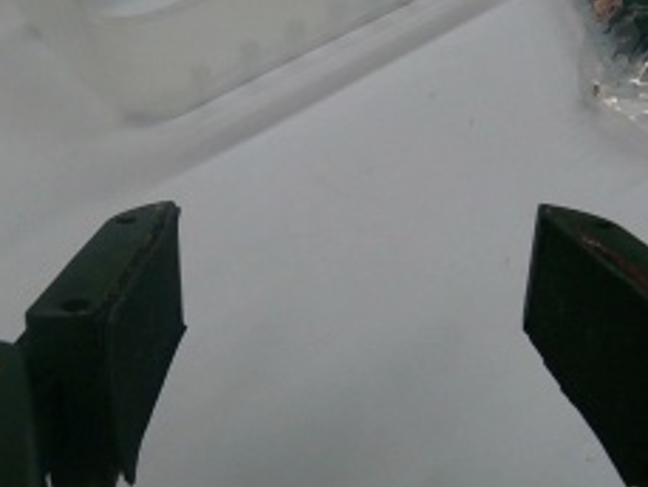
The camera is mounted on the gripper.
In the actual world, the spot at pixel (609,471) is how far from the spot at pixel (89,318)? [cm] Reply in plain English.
I get 14.8 centimetres.
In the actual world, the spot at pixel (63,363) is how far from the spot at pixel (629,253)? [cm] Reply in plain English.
I get 7.6 centimetres.
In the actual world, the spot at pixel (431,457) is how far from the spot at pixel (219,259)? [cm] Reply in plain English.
I get 9.2 centimetres.
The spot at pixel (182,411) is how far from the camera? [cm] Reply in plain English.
17.4 centimetres or so.
